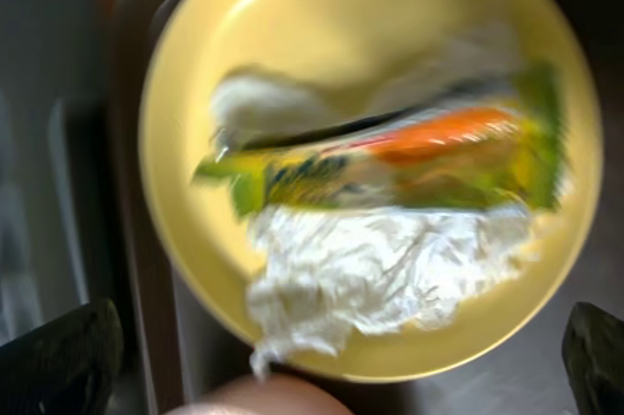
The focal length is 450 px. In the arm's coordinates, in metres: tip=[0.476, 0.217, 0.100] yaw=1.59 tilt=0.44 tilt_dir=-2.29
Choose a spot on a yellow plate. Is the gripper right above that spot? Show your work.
Yellow plate: at (323, 4)
Where the gripper would land: (415, 231)
Gap right in the picture ≈ -0.042 m
Gap up in the picture ≈ 0.093 m
Picture right, in the arm's axes = (cos(yaw), sin(yaw)) = (cos(1.59), sin(1.59)) = (-0.019, 1.000)
Picture up, in the arm's axes = (-sin(yaw), cos(yaw)) = (-1.000, -0.019)
Move = gap right * picture right + gap up * picture up = -0.042 * (-0.019, 1.000) + 0.093 * (-1.000, -0.019) = (-0.092, -0.044) m
Goal = tip + move = (0.476, 0.217) + (-0.092, -0.044) = (0.384, 0.173) m
Distance to move = sqrt((-0.092)^2 + (-0.044)^2) = 0.102 m
Lined up (within 0.02 m)? 0.102 >= 0.02, so no
